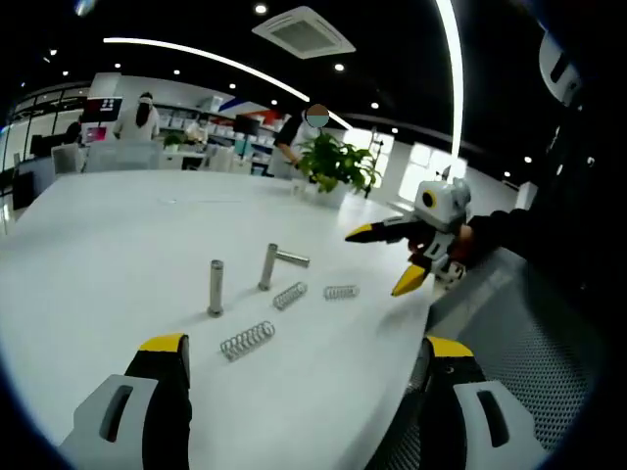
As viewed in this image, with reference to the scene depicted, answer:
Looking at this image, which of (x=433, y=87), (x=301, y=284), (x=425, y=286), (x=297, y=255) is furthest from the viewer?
(x=433, y=87)

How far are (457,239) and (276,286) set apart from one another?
0.891 ft

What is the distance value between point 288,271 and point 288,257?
0.035m

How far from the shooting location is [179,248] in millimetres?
271

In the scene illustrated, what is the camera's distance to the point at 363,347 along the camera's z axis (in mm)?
201

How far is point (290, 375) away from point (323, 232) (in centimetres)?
42.5

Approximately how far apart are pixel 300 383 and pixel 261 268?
180 millimetres

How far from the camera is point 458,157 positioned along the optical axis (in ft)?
11.818

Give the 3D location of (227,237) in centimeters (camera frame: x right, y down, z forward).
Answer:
(-15.3, -1.0, 35.7)

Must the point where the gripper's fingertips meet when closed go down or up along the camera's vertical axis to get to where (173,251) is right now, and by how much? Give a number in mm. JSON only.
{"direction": "up", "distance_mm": 46}

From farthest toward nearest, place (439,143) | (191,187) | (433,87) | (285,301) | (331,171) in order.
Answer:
(439,143), (433,87), (331,171), (191,187), (285,301)

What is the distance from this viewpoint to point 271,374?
14.2 centimetres

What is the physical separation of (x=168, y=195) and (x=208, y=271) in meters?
0.409

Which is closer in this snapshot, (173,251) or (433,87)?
(173,251)

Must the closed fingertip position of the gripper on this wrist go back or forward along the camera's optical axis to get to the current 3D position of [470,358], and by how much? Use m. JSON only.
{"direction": "back", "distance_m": 0.050}

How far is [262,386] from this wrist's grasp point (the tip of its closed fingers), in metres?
0.068

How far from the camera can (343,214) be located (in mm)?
862

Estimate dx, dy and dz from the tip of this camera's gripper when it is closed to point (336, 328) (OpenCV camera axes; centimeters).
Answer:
(2.5, 3.8, 10.4)

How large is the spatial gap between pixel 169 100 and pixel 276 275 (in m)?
5.236

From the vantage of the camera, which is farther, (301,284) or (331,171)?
(331,171)

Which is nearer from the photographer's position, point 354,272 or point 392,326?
point 392,326

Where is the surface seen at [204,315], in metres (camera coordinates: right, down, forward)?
(-0.106, 0.072, 0.176)

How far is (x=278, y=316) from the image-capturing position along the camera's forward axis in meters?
0.212

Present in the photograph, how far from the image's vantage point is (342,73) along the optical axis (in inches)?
110.95

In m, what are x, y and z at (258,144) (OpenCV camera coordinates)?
(-1.299, -2.398, 4.523)

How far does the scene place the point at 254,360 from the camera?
0.150 meters

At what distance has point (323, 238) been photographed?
505 mm
